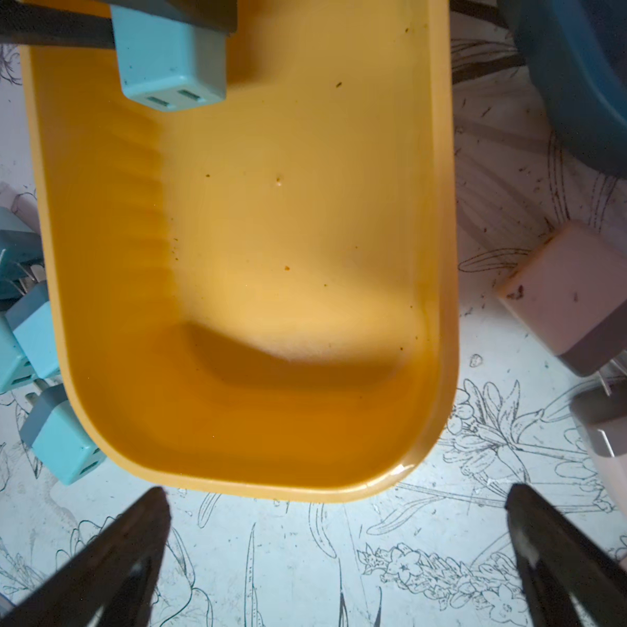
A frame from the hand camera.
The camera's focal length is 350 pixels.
**Compared with the spot now at the image centre, does the teal plug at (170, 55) slip out of the picture earlier or later when the camera turns right?**
earlier

**From the camera's view, is it false that the teal plug is to the left of the gripper?**
no

